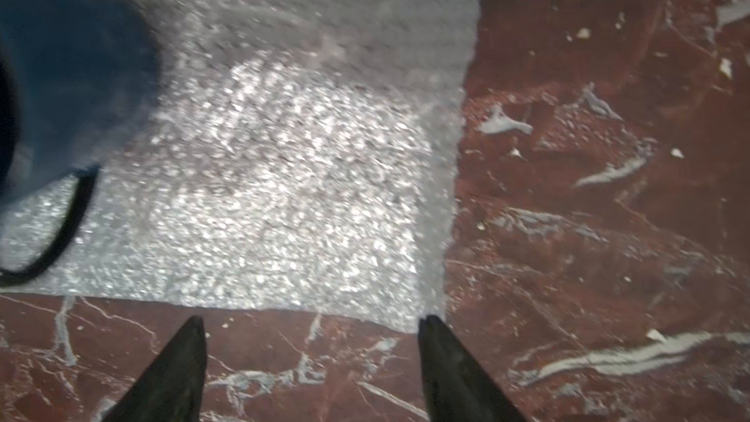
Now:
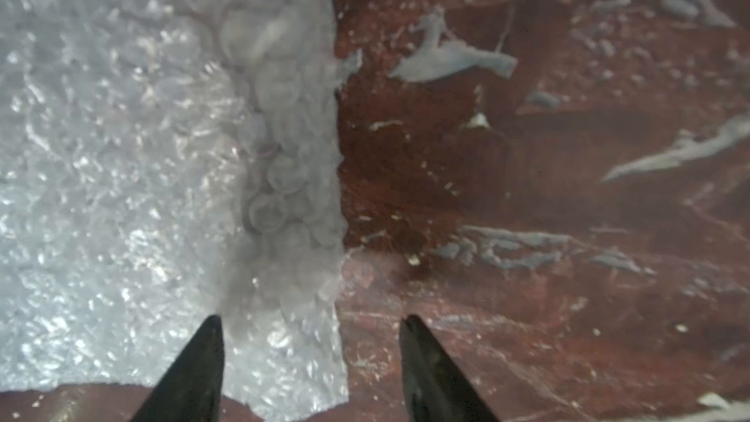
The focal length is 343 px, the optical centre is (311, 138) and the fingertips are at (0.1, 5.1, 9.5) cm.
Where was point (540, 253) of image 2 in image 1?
[547, 225]
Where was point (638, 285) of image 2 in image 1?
[599, 248]
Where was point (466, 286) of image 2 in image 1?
[508, 244]
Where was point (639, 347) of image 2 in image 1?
[606, 292]
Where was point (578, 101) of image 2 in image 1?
[560, 147]
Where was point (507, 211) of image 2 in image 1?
[529, 200]
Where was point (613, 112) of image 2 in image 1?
[576, 153]
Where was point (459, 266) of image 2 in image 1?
[505, 232]
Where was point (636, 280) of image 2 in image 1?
[598, 245]
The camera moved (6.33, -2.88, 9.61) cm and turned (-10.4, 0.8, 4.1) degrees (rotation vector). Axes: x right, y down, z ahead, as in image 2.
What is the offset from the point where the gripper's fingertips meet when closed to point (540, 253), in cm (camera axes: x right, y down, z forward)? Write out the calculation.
In image 1: (547, 225)
Lens distortion: small
Without the rotation = (547, 225) rotated by (10.4, -0.8, -4.1) degrees = (538, 144)
Shift in y = 144 - 253 = -109 px
Pixels from centre = 144 - 138 = 6 px
Depth = (focal length * move down - pixels from centre * move ahead) / shift = (343 * (-2.88) - 6 * 9.61) / (-109) = (-987.84 - 57.66) / (-109) = -1045.5 / (-109) = 9.6 cm
Right of the camera ≈ 6.4 cm
Down from the camera ≈ 3.0 cm
From the fingertips = (right, down, depth) - fingertips = (6.4, 3.0, 9.6) - (0.1, 5.1, 9.5) = (6.3, -2.1, 0.1) cm
Is that point where the fingertips would close? no
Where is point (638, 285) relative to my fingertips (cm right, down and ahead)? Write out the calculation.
In image 1: (599, 248)
Lens distortion: small
Without the rotation = (599, 248) rotated by (10.4, -0.8, -4.1) degrees = (586, 162)
Shift in y = 162 - 285 = -123 px
Pixels from centre = 162 - 138 = 24 px
Depth = (focal length * move down - pixels from centre * move ahead) / shift = (343 * (-2.88) - 24 * 9.61) / (-123) = (-987.84 - 230.64) / (-123) = -1218.48 / (-123) = 9.9 cm
Right of the camera ≈ 9.5 cm
Down from the camera ≈ 4.0 cm
From the fingertips = (right, down, depth) - fingertips = (9.5, 4.0, 9.9) - (0.1, 5.1, 9.5) = (9.4, -1.1, 0.4) cm
Is that point where the fingertips would close? no
